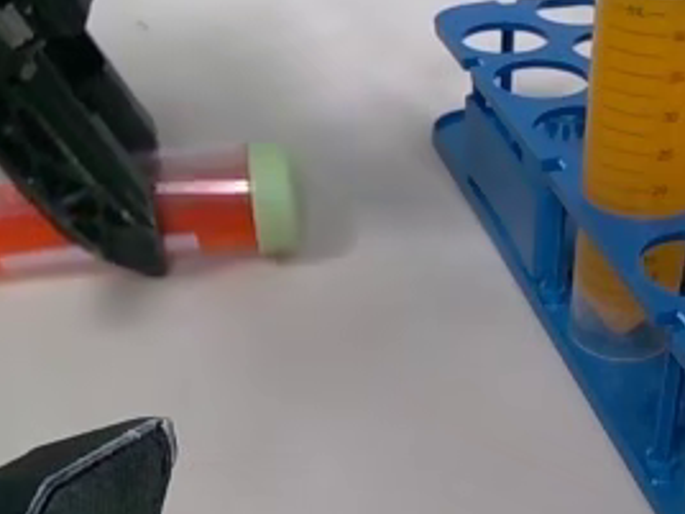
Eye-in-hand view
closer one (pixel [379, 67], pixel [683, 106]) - Pixel [683, 106].
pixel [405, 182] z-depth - 0.335 m.
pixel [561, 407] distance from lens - 0.234 m.
